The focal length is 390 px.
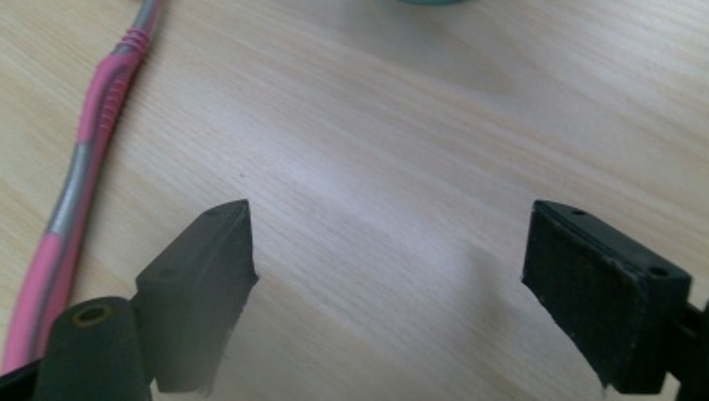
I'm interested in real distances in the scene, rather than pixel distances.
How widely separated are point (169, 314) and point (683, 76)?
0.623 ft

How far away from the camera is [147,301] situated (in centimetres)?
6.3

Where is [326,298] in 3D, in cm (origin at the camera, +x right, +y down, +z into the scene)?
(-0.9, 3.0, 12.1)

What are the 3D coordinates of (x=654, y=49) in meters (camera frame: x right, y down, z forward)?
(0.119, -0.060, 0.153)

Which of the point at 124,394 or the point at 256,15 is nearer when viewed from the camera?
the point at 124,394

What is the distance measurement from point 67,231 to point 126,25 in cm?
9.2

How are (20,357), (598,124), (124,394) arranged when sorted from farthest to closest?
(598,124)
(20,357)
(124,394)

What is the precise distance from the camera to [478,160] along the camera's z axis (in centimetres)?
13.7

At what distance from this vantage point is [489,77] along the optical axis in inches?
5.85

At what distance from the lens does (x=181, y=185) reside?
13.4 centimetres

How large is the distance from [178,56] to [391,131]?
91 millimetres

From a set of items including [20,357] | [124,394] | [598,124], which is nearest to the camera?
[124,394]

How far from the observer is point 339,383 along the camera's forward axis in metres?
0.112

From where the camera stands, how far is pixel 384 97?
146 mm

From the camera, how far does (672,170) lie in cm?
13.5

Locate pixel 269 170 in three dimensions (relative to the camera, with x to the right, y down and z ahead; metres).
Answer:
(-0.030, -0.010, 0.136)

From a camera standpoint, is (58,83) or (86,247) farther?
(58,83)

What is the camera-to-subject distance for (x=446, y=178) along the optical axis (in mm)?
134

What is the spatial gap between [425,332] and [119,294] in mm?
96

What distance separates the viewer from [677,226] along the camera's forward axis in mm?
128

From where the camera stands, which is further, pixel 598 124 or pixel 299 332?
pixel 598 124

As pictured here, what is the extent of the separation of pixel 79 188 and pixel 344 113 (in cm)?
9.2

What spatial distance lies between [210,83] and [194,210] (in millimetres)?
52
